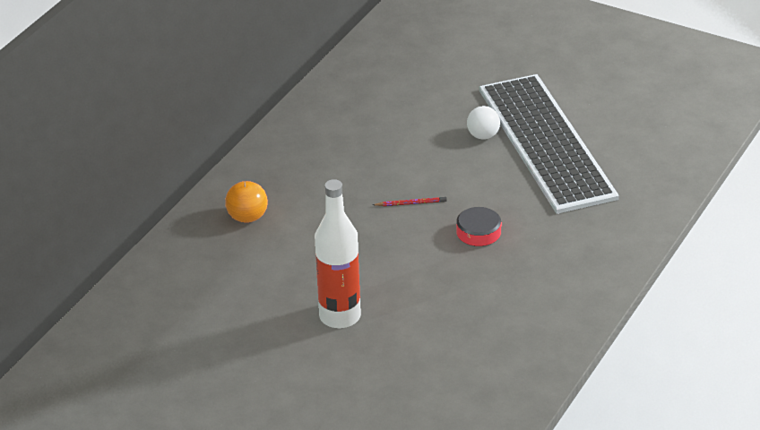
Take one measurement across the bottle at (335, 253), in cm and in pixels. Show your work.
Real span ≈ 7.4 cm
Edges: (315, 254), (357, 252)
Span in pixels = √((357 - 315)² + (254 - 252)²) = 42 px
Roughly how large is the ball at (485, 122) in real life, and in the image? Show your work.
Real span ≈ 6.5 cm
Edges: (467, 122), (499, 122)
Span in pixels = 499 - 467 = 32 px
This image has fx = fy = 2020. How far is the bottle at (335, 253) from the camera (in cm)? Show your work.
Depth = focal length × real span / span in pixels = 2020 × 7.4 / 42 = 355.9 cm
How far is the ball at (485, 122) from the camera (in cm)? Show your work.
Depth = focal length × real span / span in pixels = 2020 × 6.5 / 32 = 410.3 cm
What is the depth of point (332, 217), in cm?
353.5
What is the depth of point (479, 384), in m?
3.546
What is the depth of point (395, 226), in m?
3.891
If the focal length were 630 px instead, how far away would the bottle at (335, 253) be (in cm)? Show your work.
Depth = focal length × real span / span in pixels = 630 × 7.4 / 42 = 111.0 cm
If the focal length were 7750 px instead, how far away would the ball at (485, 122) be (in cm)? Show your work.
Depth = focal length × real span / span in pixels = 7750 × 6.5 / 32 = 1574.2 cm
